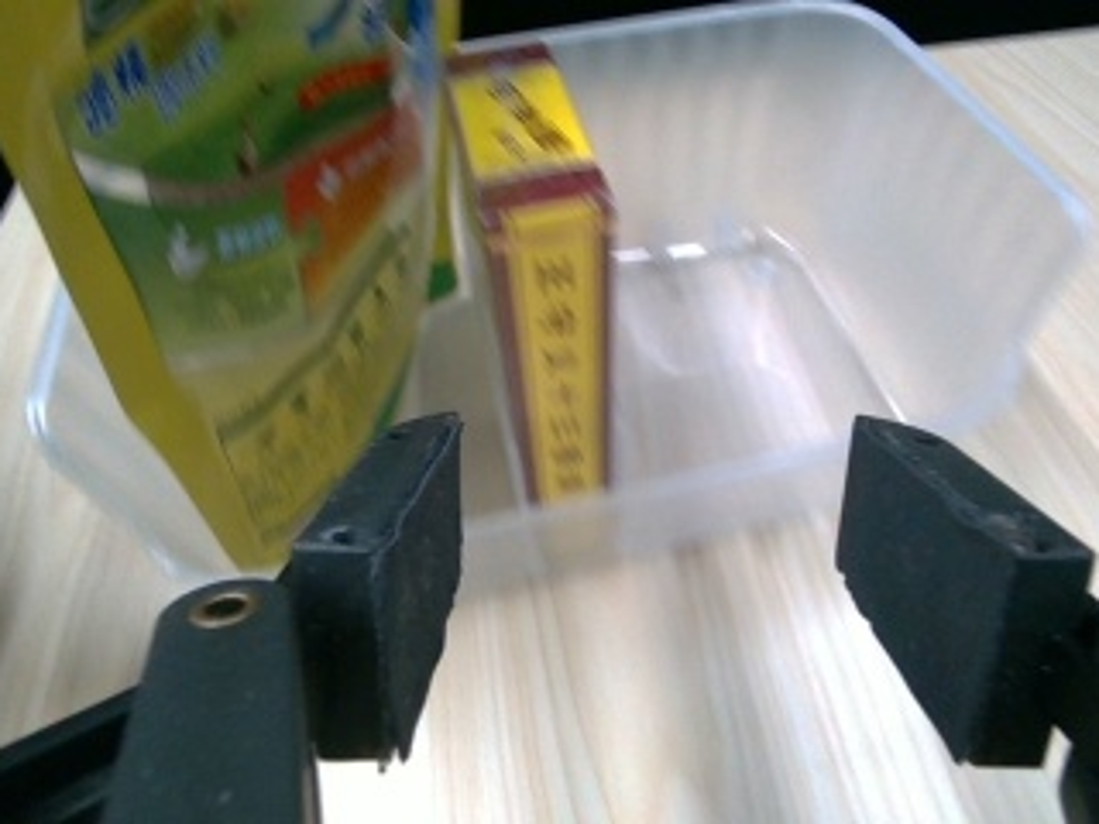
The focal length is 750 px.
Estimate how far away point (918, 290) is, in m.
0.242
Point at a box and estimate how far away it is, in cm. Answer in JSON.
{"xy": [534, 180], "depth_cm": 13.2}
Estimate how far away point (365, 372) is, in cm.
19.0
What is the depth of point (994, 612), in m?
0.071
